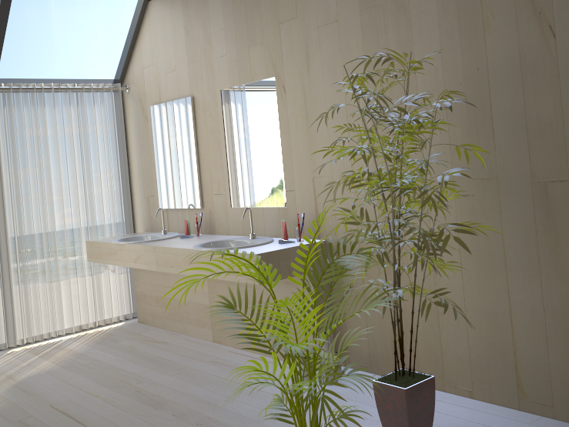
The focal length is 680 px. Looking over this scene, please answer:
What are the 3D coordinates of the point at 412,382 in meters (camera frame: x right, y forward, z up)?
(0.56, 3.03, -0.74)

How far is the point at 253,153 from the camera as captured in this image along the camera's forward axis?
15.5ft

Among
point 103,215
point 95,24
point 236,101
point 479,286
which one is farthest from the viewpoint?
point 95,24

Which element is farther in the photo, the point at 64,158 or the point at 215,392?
the point at 64,158

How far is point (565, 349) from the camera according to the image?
3063 millimetres

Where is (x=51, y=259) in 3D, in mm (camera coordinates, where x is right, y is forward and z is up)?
(-1908, 5755, -369)

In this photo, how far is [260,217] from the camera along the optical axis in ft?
15.6

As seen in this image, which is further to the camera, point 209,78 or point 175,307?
point 175,307

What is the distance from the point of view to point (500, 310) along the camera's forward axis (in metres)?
3.31

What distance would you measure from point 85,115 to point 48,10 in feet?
35.0

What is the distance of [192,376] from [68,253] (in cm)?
201

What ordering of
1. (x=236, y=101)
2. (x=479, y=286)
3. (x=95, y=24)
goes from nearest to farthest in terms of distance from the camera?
(x=479, y=286), (x=236, y=101), (x=95, y=24)

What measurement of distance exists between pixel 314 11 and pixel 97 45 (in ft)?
41.5

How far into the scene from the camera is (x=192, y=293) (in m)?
5.33

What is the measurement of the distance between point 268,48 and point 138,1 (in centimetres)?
178

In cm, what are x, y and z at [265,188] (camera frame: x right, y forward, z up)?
(-13, 468, 17)

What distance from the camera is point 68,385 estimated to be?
177 inches

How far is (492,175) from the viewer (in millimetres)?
3235

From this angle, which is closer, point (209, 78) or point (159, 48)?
point (209, 78)

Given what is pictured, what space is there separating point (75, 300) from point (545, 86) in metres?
4.29

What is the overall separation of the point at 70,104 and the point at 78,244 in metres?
1.18

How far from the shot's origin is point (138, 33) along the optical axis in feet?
19.1

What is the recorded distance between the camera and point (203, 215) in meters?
5.33
